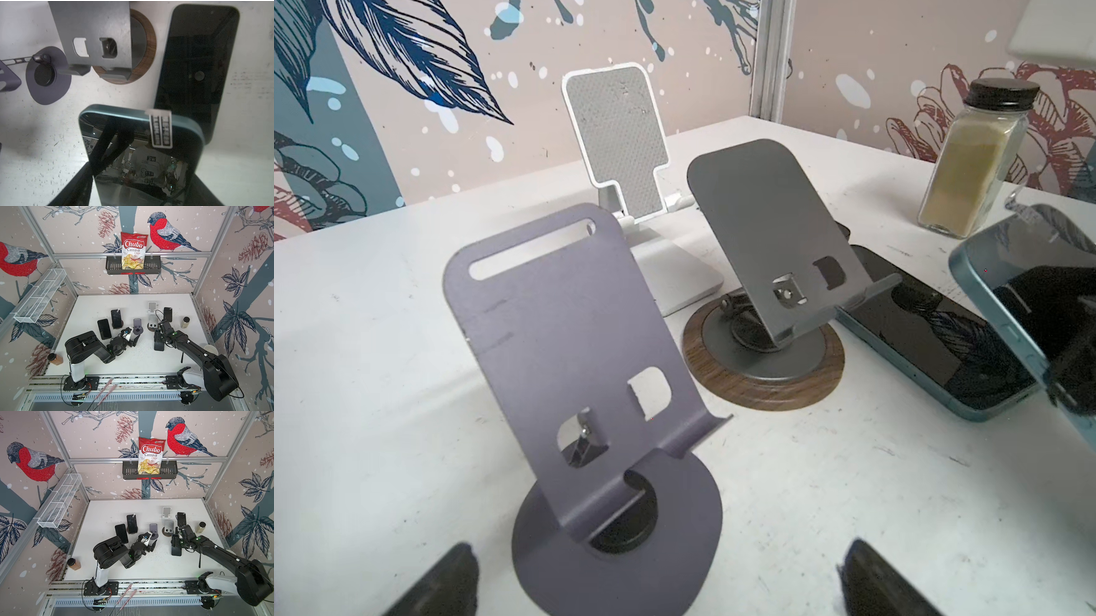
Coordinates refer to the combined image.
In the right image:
Operator: How far does the hand need to go straight ahead to be even with the empty purple stand at x=579, y=356?
[1] 2.8 cm
[2] 1.6 cm
[3] 4.8 cm
[4] 8.2 cm
Robot: 3
Operator: Could you tell me the side and height adjustment to line the gripper up with the empty purple stand at x=579, y=356?
[1] left by 2.4 cm; down by 2.1 cm
[2] left by 2.4 cm; up by 2.1 cm
[3] right by 2.4 cm; down by 2.1 cm
[4] right by 2.4 cm; up by 2.1 cm
Robot: 2
